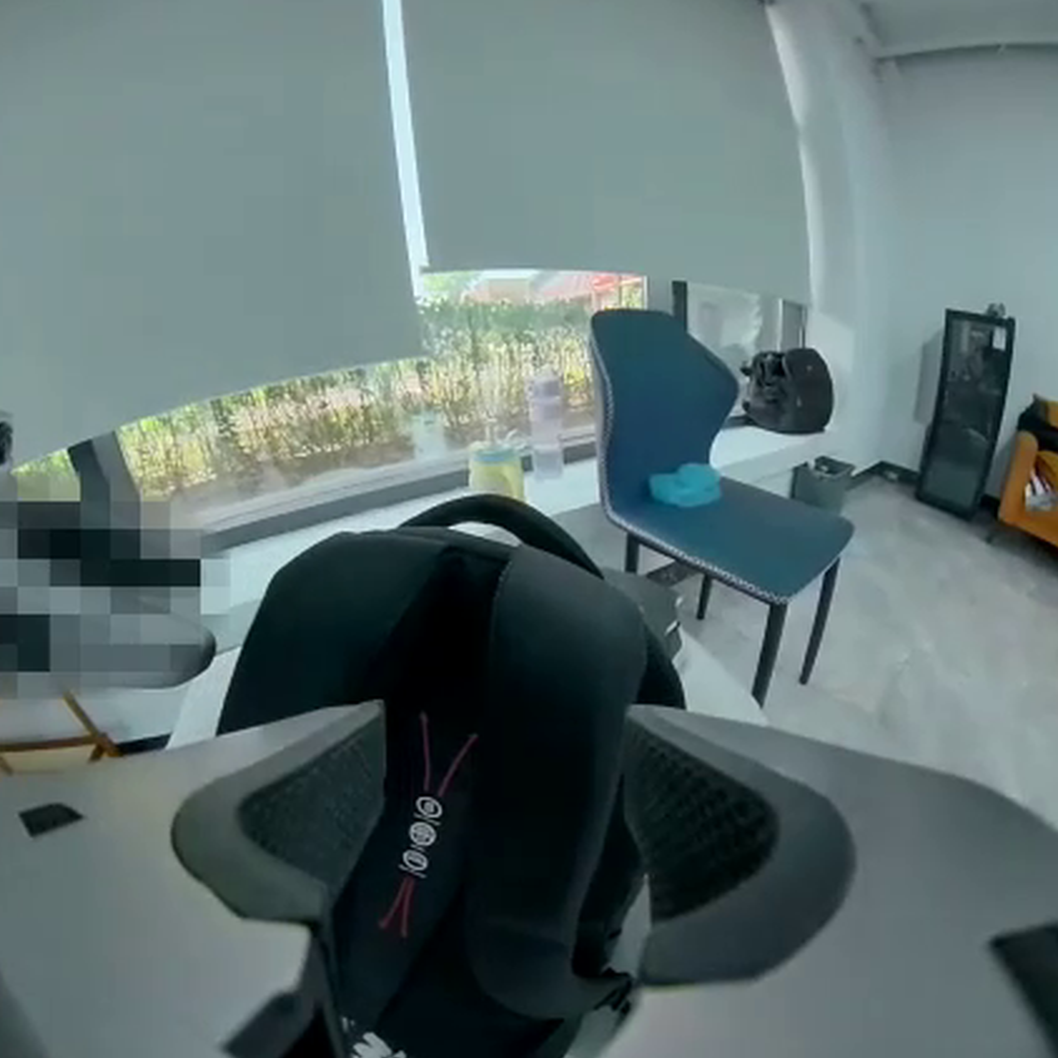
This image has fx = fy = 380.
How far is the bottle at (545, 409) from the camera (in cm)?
108.6
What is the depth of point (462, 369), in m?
1.13
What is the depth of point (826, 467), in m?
1.43
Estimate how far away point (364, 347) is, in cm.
82.3
